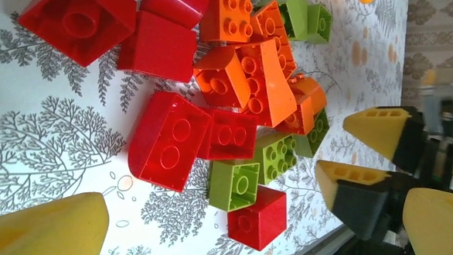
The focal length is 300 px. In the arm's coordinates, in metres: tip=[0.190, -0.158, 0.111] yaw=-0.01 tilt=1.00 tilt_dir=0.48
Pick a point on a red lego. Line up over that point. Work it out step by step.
Red lego: at (83, 13)
Going straight down, the gripper lands at: (98, 157)
Error right in the picture ~ -0.015 m
Error up in the picture ~ 0.067 m
Picture right, in the arm's axes = (cos(yaw), sin(yaw)) = (cos(-0.01), sin(-0.01)) = (1.000, -0.010)
Picture up, in the arm's axes = (-sin(yaw), cos(yaw)) = (0.010, 1.000)
Move = error right * picture right + error up * picture up = -0.015 * (1.000, -0.010) + 0.067 * (0.010, 1.000) = (-0.014, 0.067) m
Target = tip + move = (0.190, -0.158) + (-0.014, 0.067) = (0.176, -0.091) m
Distance to move = sqrt((-0.014)**2 + 0.067**2) = 0.068 m
Already lined up (within 0.02 m)? 0.068 >= 0.02, so no
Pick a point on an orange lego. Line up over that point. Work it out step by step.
Orange lego: at (224, 22)
Going straight down, the gripper lands at: (98, 157)
Error right in the picture ~ 0.074 m
Error up in the picture ~ 0.076 m
Picture right, in the arm's axes = (cos(yaw), sin(yaw)) = (cos(-0.01), sin(-0.01)) = (1.000, -0.010)
Picture up, in the arm's axes = (-sin(yaw), cos(yaw)) = (0.010, 1.000)
Move = error right * picture right + error up * picture up = 0.074 * (1.000, -0.010) + 0.076 * (0.010, 1.000) = (0.075, 0.075) m
Target = tip + move = (0.190, -0.158) + (0.075, 0.075) = (0.265, -0.083) m
Distance to move = sqrt(0.075**2 + 0.075**2) = 0.106 m
Already lined up (within 0.02 m)? 0.106 >= 0.02, so no
